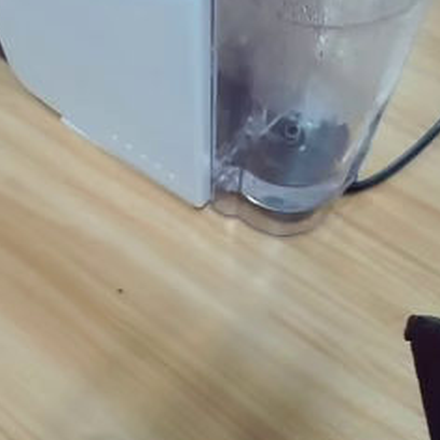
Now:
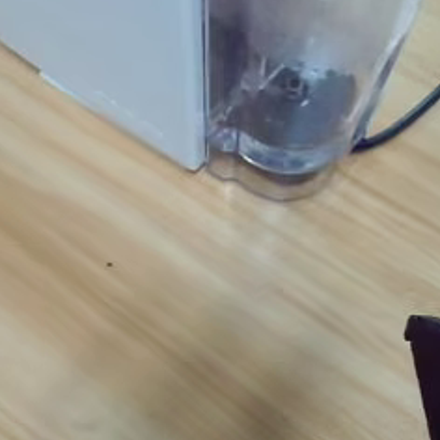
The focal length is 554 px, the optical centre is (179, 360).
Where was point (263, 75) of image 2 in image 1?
[265, 122]
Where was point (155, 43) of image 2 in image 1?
[169, 94]
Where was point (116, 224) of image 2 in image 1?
[127, 254]
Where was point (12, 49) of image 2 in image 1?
[35, 95]
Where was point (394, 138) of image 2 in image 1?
[383, 182]
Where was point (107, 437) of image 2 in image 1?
out of view
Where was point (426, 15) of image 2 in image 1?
[413, 73]
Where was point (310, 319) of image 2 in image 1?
[306, 344]
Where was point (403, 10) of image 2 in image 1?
[389, 70]
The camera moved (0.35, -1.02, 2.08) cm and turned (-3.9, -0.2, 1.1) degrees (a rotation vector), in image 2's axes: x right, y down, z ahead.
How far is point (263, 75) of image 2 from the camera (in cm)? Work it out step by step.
Match in image 1: (265, 122)
Lens distortion: small
Corrected for the turn = (265, 122) rotated by (3.9, 0.2, -1.1) degrees = (265, 74)
Parallax in x = 265 - 263 = 2 px, too small to triangulate
Depth ≈ 24.0 cm
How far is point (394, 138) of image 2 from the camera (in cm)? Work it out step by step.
Match in image 1: (383, 182)
Lens distortion: small
Corrected for the turn = (383, 182) rotated by (3.9, 0.2, -1.1) degrees = (386, 135)
Parallax in x = 386 - 394 = -8 px, too small to triangulate
Depth ≈ 32.6 cm
